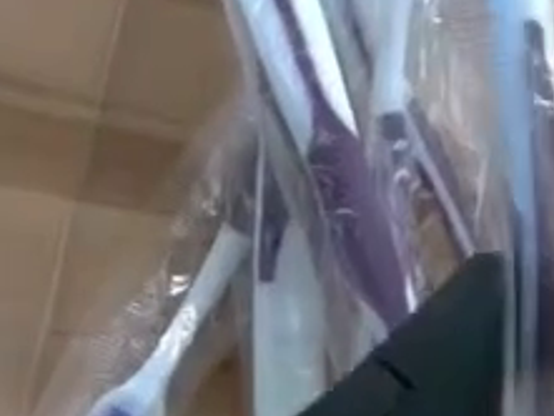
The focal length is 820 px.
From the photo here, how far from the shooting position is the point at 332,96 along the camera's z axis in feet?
0.471

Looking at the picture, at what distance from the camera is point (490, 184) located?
5.73 inches

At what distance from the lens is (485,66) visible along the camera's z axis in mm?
144

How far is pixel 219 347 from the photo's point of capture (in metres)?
0.170

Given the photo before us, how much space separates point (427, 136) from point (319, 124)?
0.020 meters

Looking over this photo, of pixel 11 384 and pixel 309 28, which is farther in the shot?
pixel 11 384

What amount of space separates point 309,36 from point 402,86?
0.062 feet

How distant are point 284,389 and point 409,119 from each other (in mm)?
54

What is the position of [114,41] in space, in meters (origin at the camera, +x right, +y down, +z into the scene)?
(-0.032, -0.034, 0.176)

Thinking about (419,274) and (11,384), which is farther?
(11,384)

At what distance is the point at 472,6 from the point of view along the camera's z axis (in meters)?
0.144

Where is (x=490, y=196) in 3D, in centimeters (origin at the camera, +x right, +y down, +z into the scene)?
(3.9, -0.2, 14.5)

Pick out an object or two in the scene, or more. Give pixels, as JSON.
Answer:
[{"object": "toothbrush", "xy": [520, 119]}]

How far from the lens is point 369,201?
14.2 centimetres

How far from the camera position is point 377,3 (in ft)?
0.479

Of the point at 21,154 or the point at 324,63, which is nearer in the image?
the point at 324,63

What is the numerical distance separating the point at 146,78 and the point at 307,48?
4.5 cm

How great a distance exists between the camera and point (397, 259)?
0.141 meters
